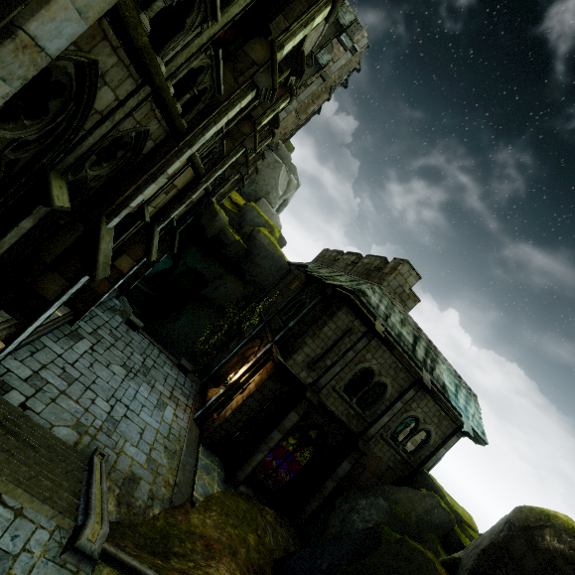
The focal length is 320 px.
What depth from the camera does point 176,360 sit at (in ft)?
64.8

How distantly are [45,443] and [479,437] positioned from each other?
1927 cm

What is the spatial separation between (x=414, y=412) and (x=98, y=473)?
13591mm

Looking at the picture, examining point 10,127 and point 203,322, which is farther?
point 203,322

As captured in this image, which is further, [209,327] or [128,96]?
[209,327]

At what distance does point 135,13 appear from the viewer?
384 centimetres

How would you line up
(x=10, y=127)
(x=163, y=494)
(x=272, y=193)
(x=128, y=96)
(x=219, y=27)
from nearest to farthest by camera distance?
(x=10, y=127) < (x=128, y=96) < (x=219, y=27) < (x=163, y=494) < (x=272, y=193)

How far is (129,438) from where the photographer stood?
11.7m

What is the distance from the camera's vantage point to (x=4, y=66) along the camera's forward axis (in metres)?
2.74

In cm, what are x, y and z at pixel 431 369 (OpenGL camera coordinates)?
(744, -424, -1623)

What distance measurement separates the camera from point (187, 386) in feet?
60.3

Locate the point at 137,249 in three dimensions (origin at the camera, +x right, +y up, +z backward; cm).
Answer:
(-655, 166, -1405)

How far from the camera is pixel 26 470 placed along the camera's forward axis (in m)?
6.46

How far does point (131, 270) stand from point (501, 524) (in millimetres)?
15428

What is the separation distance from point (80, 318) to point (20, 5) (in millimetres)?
13915

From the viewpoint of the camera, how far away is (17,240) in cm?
585

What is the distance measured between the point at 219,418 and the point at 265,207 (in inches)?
929

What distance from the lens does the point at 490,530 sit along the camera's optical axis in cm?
856

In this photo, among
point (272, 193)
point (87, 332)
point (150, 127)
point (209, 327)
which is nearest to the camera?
point (150, 127)

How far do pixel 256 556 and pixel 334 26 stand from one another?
1308 inches

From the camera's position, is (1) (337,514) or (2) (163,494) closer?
(2) (163,494)

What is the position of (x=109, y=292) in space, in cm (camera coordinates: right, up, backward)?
(-808, -22, -1464)

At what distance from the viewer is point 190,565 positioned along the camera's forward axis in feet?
27.4
